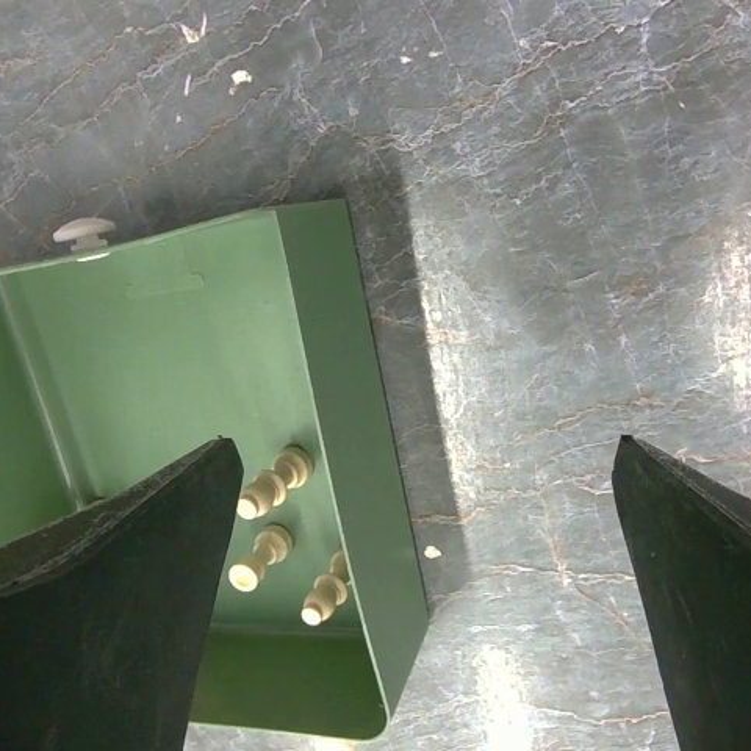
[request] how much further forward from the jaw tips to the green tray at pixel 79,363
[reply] 12.2 cm
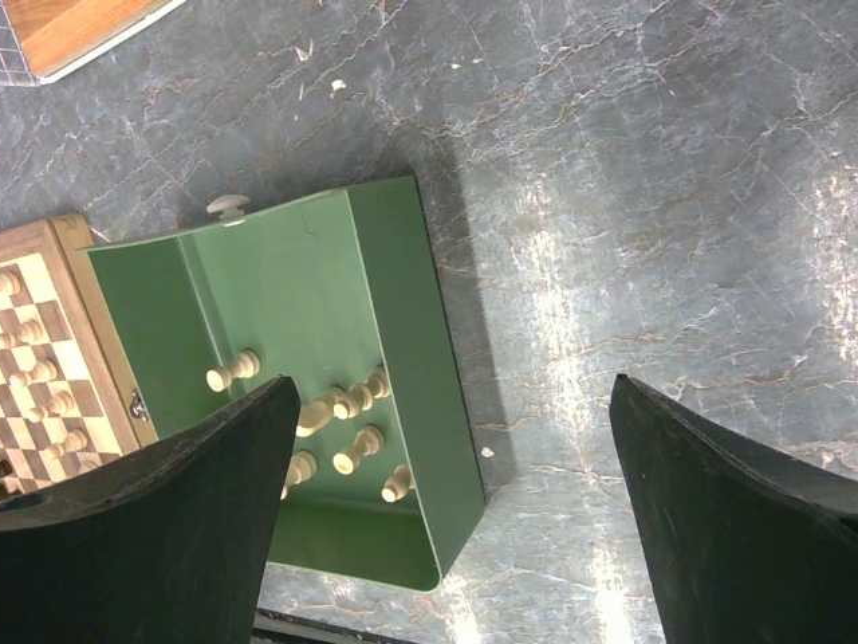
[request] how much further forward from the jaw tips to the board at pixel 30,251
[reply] 21.4 cm
